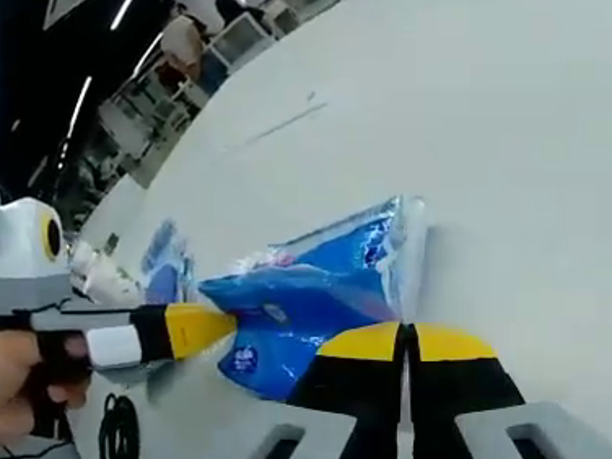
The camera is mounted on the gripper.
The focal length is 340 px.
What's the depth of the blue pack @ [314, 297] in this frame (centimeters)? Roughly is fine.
About 15 centimeters.
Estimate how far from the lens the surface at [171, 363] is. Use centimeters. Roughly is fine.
The camera is 30 centimeters from the surface at [171, 363].
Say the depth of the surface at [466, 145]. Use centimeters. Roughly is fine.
Looks like 19 centimeters.
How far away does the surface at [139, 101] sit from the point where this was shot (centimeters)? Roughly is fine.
Roughly 501 centimeters from the viewpoint.
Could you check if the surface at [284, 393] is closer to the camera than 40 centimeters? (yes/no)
yes
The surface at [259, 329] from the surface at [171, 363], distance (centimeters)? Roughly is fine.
roughly 17 centimeters
